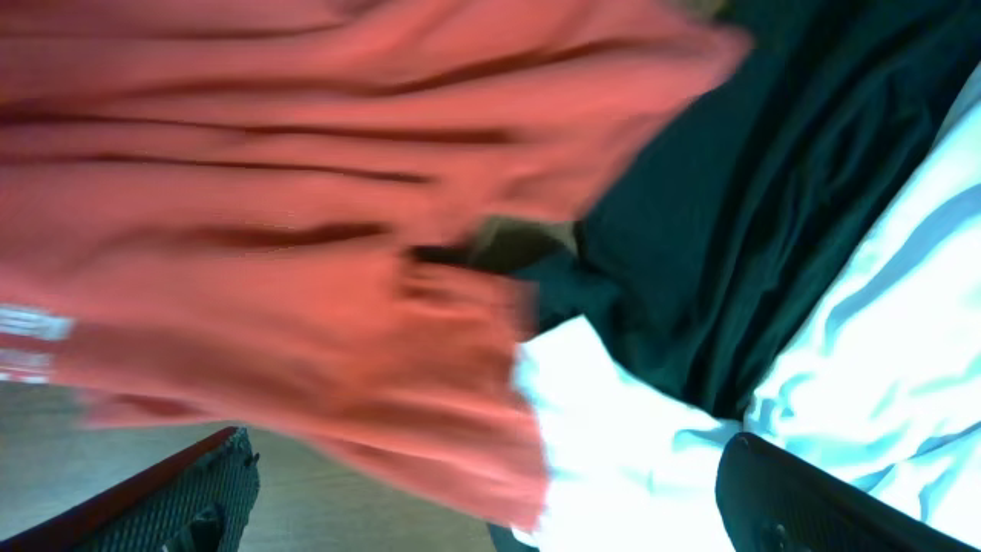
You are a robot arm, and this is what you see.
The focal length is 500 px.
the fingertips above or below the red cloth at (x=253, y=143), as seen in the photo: below
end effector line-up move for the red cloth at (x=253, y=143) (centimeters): 14.7 to the left / 1.7 up
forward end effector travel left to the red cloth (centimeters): 24.2
